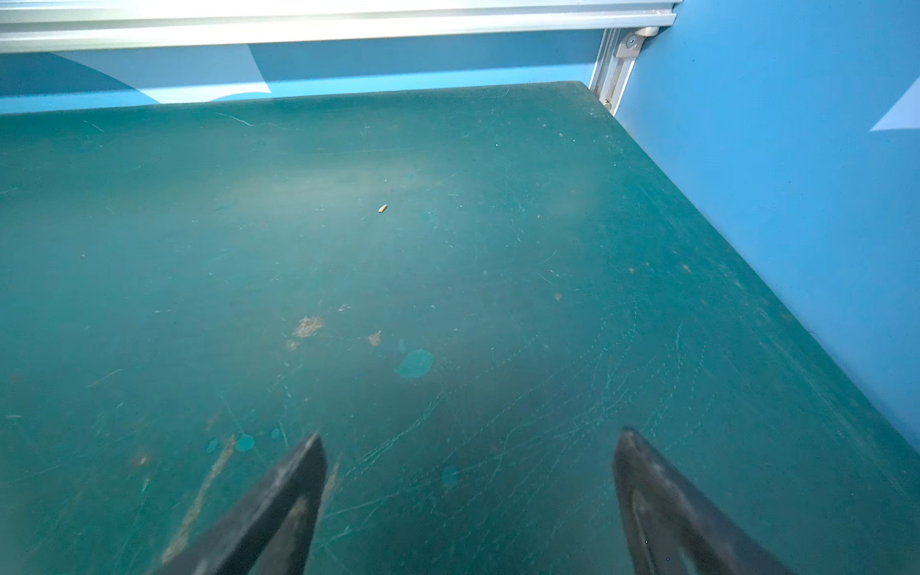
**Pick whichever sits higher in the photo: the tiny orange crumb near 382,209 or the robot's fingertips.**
the tiny orange crumb near 382,209

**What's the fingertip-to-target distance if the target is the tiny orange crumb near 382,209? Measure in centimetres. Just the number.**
19.9

